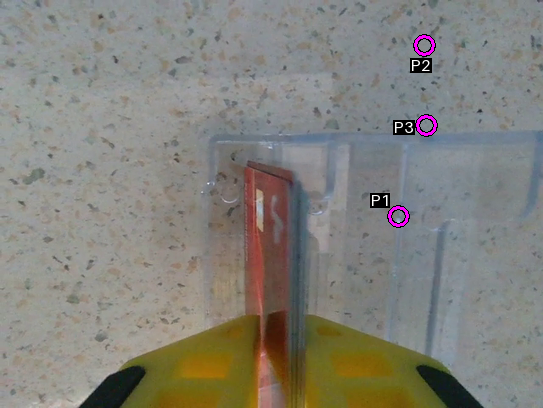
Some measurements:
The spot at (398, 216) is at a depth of 5.1 inches.
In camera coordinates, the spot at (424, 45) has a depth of 4.6 inches.
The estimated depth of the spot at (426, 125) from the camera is 4.9 inches.
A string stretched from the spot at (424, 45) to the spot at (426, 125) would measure 1.1 inches.
